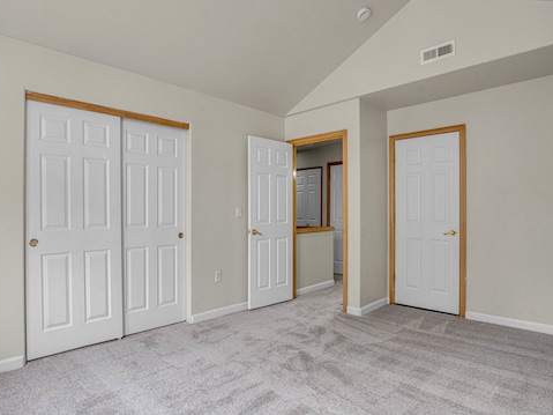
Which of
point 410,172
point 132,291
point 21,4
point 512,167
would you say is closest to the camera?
point 21,4

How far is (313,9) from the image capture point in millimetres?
3163

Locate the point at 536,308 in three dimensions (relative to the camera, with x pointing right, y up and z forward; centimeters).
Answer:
(252, -98, 370)

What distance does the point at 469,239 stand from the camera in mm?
4094

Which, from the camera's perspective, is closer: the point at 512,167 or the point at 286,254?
the point at 512,167

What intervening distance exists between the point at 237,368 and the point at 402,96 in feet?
10.8

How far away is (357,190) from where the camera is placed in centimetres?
413

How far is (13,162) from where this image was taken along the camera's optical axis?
244cm

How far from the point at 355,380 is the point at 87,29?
3260 millimetres

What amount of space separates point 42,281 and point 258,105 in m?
2.98

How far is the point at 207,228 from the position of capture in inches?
149

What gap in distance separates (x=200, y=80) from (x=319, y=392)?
2.99m

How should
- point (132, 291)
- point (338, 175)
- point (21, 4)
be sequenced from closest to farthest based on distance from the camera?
point (21, 4) < point (132, 291) < point (338, 175)

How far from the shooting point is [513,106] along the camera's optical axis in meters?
3.81

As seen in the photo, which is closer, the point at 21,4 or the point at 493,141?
the point at 21,4

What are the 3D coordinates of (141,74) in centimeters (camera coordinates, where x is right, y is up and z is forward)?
(-128, 126, 320)

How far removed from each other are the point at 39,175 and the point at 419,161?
4045mm

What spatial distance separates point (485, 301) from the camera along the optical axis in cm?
399

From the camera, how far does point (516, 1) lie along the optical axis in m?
3.10

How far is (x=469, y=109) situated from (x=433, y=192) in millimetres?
975

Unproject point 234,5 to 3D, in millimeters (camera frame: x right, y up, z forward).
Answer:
(-349, 1661, 2854)

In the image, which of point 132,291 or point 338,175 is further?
point 338,175

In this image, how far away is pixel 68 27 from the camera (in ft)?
8.18
